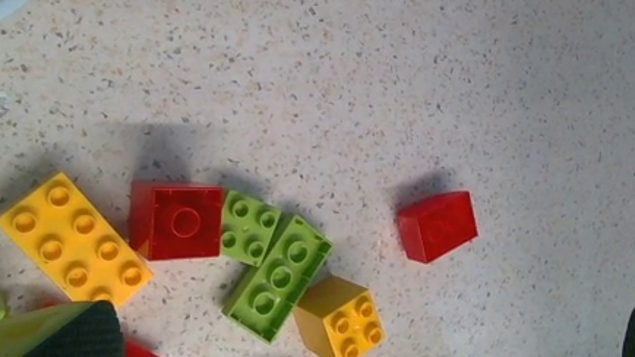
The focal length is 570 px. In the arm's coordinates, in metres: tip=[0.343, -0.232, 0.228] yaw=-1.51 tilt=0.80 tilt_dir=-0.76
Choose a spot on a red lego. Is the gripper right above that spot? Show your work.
Red lego: pixel (436, 224)
Spot straight below the gripper: (100, 210)
Gap right in the picture: about 0.191 m
Gap up in the picture: about -0.018 m
Picture right, in the arm's axes = (cos(yaw), sin(yaw)) = (cos(-1.51), sin(-1.51)) = (0.061, -0.998)
Picture up, in the arm's axes = (-sin(yaw), cos(yaw)) = (0.998, 0.061)
Move = gap right * picture right + gap up * picture up = 0.191 * (0.061, -0.998) + (-0.018) * (0.998, 0.061) = (-0.006, -0.192) m
Target = tip + move = (0.343, -0.232) + (-0.006, -0.192) = (0.337, -0.424) m
Length of the move = sqrt((-0.006)^2 + (-0.192)^2) = 0.192 m
Lined up (within 0.02 m)? 0.192 >= 0.02, so no
